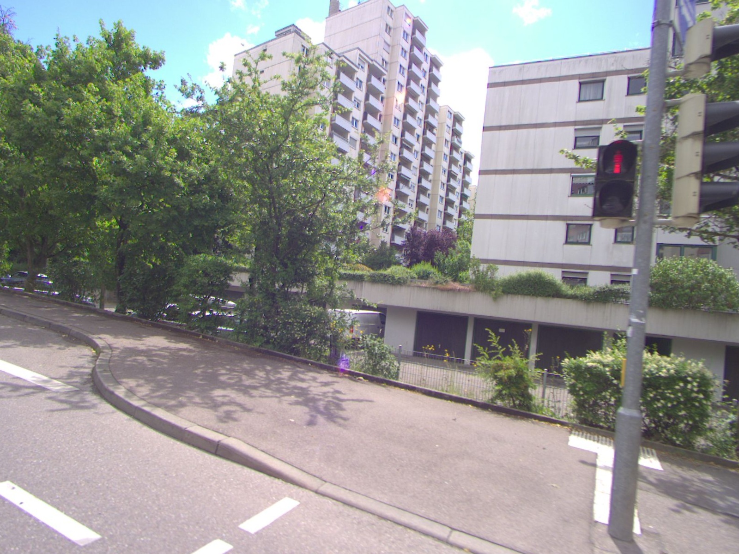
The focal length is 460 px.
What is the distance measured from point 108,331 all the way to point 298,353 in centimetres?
370

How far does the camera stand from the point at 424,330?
22.2m

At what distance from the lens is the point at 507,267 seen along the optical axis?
28.6 metres

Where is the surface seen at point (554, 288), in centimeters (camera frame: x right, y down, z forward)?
(763, 46, 1935)

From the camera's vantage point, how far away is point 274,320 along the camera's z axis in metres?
8.72

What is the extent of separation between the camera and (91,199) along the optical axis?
11.1m

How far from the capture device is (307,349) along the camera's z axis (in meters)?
8.35

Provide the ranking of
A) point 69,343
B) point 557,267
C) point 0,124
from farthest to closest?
point 557,267
point 0,124
point 69,343

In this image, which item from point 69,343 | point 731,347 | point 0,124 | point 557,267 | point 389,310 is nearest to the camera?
point 69,343

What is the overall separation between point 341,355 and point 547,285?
1354 centimetres

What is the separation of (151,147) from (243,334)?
13.8 feet

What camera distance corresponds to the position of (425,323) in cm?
2223

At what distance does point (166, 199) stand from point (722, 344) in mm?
19755

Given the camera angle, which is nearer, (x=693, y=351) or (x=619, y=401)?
(x=619, y=401)

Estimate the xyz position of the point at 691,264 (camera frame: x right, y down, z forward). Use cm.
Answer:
(1191, -43, 1763)

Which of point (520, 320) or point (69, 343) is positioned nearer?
point (69, 343)

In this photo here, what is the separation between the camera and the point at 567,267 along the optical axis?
27388 mm

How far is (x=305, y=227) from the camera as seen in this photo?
8.83 metres

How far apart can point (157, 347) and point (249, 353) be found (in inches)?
62.7

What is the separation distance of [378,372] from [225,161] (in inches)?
193

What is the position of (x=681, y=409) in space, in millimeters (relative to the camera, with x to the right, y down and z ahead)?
(3724, 1538, 5636)

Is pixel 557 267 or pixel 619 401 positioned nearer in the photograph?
pixel 619 401

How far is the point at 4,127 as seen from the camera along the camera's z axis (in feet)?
36.6
